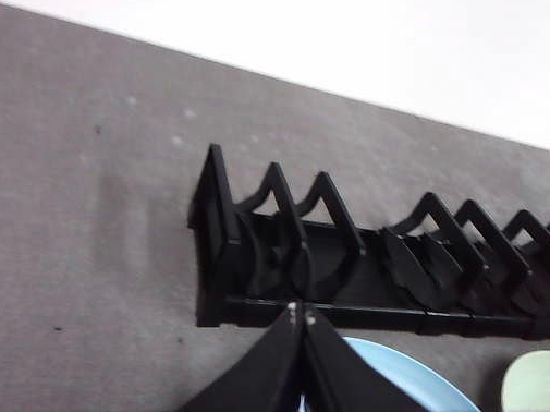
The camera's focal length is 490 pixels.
Need depth of the point at (260, 148) from the camera. Measure in inches. -> 22.7
What's the range from the camera to the rack at (402, 269) (inches)? -> 17.4
Can you tell how far the point at (364, 63) is from the camera (inches)? -> 31.4
